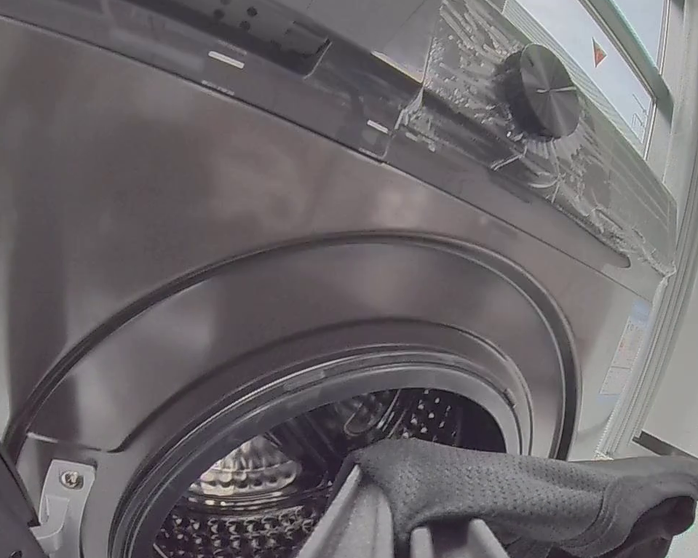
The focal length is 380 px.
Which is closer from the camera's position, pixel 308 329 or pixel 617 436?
pixel 308 329

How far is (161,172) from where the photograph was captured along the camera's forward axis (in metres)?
0.136

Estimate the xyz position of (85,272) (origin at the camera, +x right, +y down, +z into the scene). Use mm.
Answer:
(-104, -1, 135)

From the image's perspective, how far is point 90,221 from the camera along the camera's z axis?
0.428ft

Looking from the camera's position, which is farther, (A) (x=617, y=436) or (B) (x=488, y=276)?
(A) (x=617, y=436)

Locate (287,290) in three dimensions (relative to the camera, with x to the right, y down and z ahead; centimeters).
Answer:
(-2.9, 0.6, 17.7)

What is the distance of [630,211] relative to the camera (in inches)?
10.29

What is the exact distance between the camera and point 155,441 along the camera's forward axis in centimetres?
16.6

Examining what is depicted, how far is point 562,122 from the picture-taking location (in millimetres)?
189

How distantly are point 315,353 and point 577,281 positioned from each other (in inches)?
7.99

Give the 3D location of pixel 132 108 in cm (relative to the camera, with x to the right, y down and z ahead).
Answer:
(-8.3, -6.2, 12.4)

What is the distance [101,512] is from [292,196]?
0.188 meters

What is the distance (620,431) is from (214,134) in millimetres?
2236

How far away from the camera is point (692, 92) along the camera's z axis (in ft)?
4.406

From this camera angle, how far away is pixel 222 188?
0.147 meters

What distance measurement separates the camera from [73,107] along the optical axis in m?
0.116

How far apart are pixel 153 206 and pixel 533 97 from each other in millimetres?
195

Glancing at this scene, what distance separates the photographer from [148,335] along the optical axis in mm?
155

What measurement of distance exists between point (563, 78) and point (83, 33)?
0.808 ft

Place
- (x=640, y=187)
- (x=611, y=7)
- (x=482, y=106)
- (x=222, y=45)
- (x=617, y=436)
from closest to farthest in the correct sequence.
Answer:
(x=222, y=45)
(x=482, y=106)
(x=640, y=187)
(x=611, y=7)
(x=617, y=436)

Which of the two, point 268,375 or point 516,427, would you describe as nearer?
point 268,375

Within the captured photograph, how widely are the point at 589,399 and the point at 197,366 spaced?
344mm

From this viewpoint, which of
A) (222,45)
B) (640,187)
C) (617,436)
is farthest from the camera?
(617,436)
